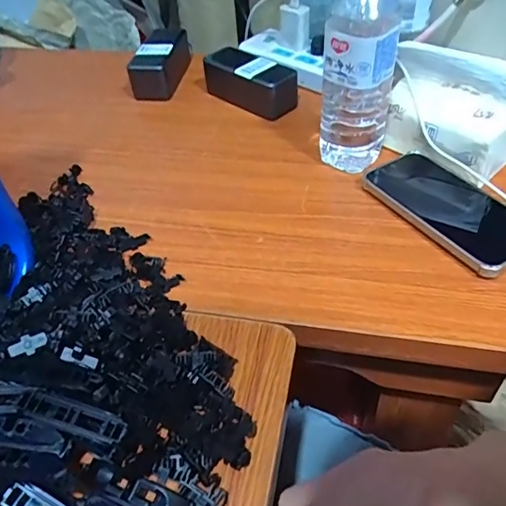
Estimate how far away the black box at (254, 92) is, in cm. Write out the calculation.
Endpoints: (203, 64), (297, 99)
Physical size ≈ 13.3 cm
Size in the image = √((297 - 203)² + (99 - 64)²) = 100 px
Focal length ≈ 490 px
Depth = focal length · physical size / size in the image = 490 · 13.3 / 100 = 65.2 cm
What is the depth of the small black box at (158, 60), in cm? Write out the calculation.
Endpoints: (179, 29), (140, 100)
Physical size ≈ 11.2 cm
Size in the image = √((179 - 140)² + (100 - 29)²) = 81 px
Depth = focal length · physical size / size in the image = 490 · 11.2 / 81 = 67.8 cm
